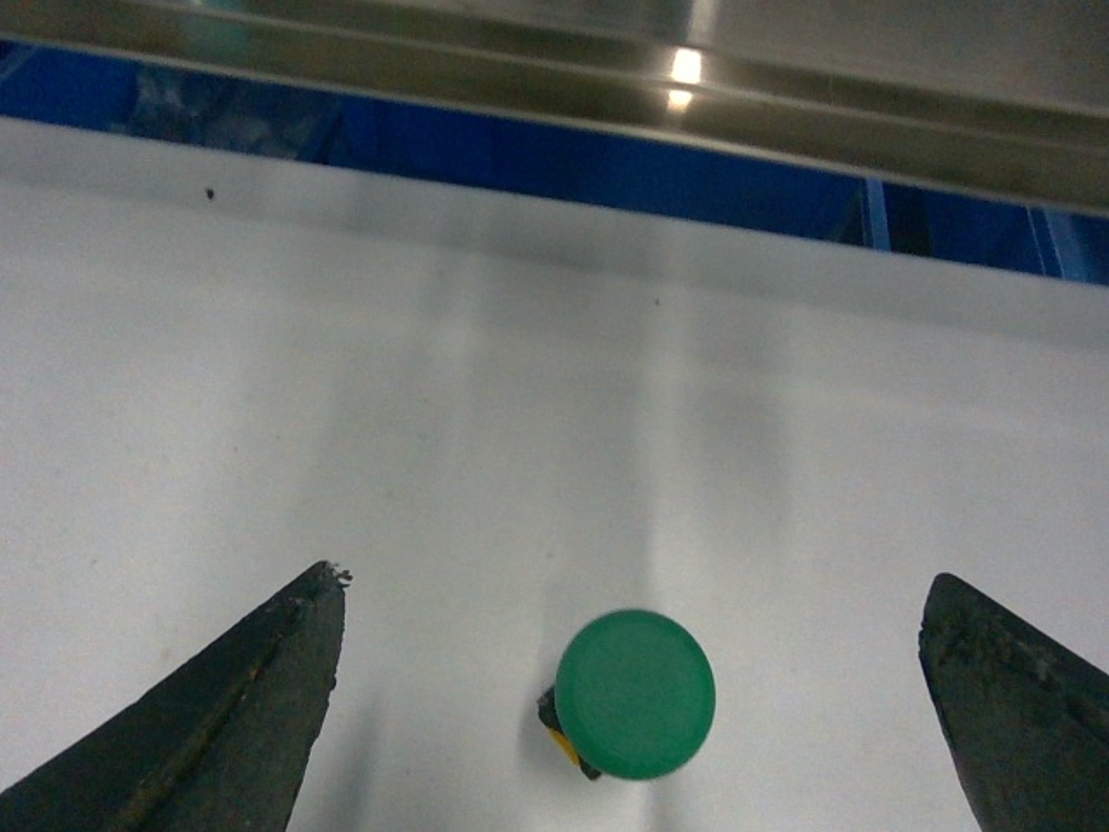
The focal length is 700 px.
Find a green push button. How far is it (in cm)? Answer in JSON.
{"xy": [635, 692], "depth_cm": 15.9}
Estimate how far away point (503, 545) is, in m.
0.25
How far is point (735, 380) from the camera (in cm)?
28.4
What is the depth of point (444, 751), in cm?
22.1
